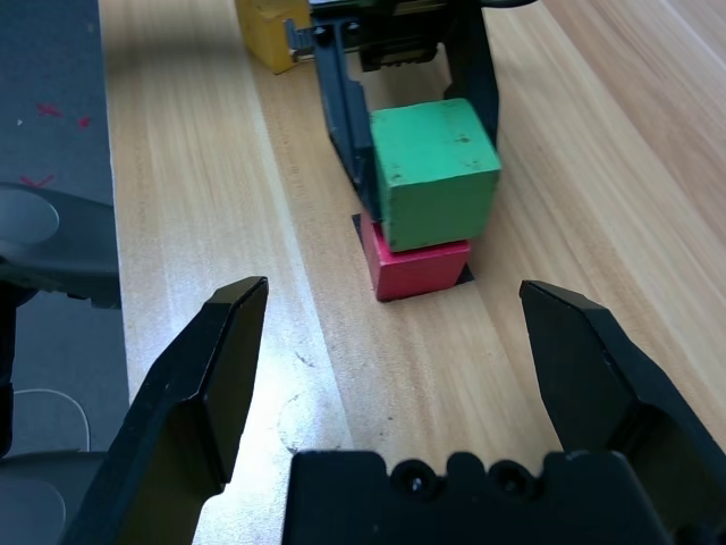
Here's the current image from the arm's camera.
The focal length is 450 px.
Has the spot at column 466, row 187 got more than 11in of space between it and the camera?
no

What distance separates the spot at column 575, row 376 from the camera in inches? Digits only.
3.8

Identify whichever of the spot at column 360, row 41 and the spot at column 663, row 295 lies farther from the camera.
spot at column 663, row 295

Depth reading at the spot at column 503, row 427 in inches? Digits only.
7.7

From where this photo was taken, how far away is the spot at column 413, row 395 in inches? Digits only.
8.0

Let me know the depth of the spot at column 467, row 40. Answer in inches. Digits only.
7.0

Straight-line distance, the spot at column 466, row 187 to the spot at column 503, row 427 in inches? Digits only.
4.2

